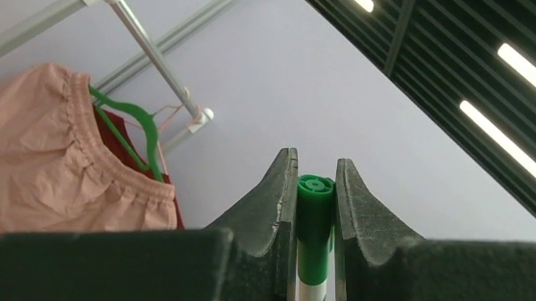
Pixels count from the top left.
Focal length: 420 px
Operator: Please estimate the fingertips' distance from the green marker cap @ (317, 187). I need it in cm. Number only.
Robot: 2.4
